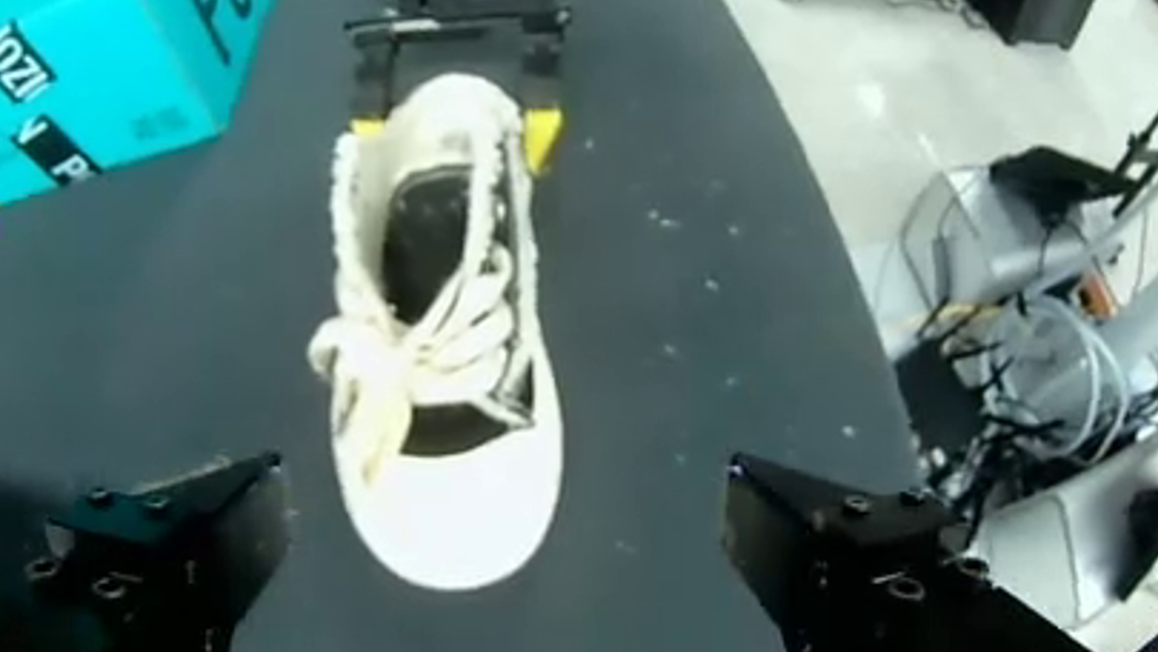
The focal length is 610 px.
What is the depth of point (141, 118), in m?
0.385
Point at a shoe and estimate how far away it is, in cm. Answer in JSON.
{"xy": [433, 356], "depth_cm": 21.2}
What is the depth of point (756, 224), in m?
0.316
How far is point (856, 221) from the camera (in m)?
1.155
